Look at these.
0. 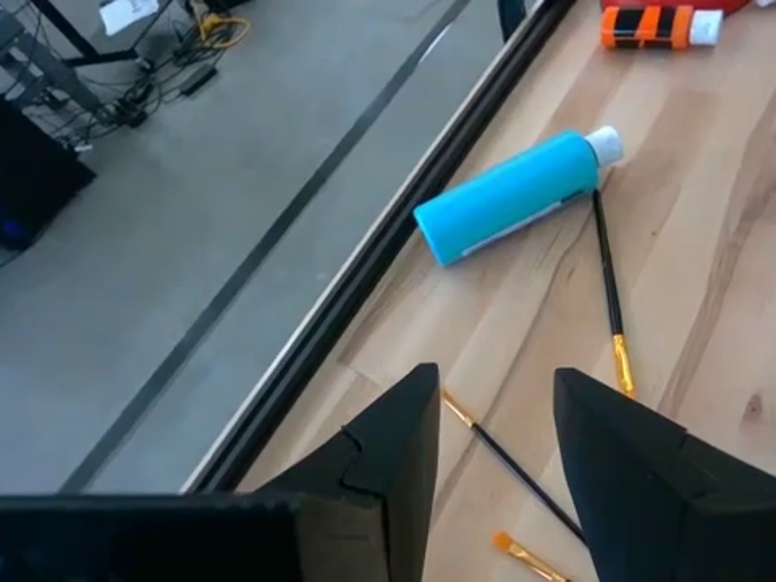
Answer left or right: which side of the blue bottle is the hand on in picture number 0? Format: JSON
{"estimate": "left"}
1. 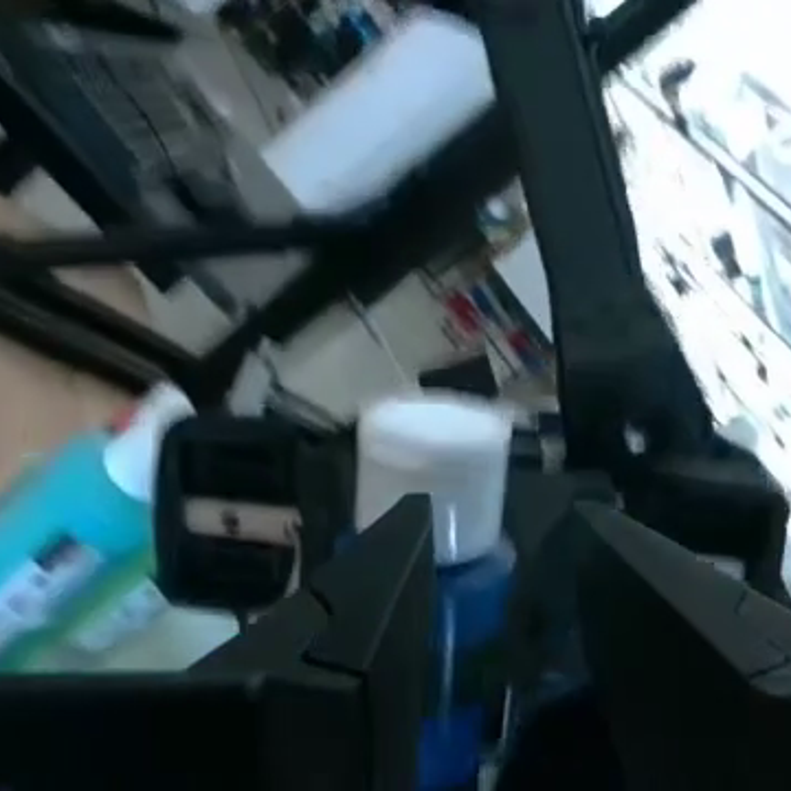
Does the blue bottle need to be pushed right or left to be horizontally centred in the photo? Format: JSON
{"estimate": "right"}
